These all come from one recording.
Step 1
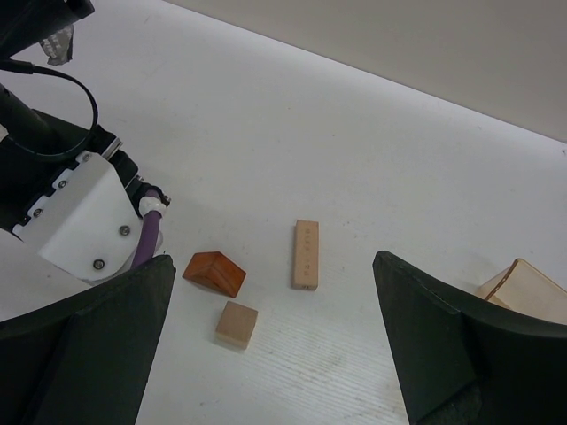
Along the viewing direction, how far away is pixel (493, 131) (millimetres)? About 524mm.
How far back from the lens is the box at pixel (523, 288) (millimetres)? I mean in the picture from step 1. About 337mm.
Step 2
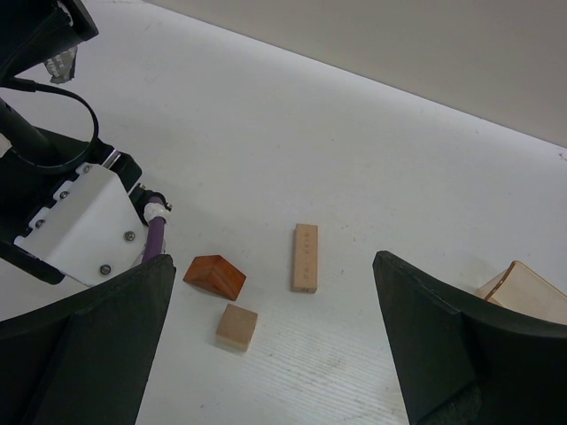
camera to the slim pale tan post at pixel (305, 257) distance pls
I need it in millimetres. About 373mm.
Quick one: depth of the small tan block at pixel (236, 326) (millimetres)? About 312mm.
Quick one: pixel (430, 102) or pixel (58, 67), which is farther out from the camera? Pixel (430, 102).
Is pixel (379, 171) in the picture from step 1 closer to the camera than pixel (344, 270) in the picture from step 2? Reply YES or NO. NO.
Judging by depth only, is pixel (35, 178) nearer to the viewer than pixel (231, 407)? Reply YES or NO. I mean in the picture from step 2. YES.
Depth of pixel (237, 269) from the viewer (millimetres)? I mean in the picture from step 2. About 372mm.
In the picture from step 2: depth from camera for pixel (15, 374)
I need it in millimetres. About 63mm.
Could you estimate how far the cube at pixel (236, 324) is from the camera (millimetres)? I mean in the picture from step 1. About 308mm.
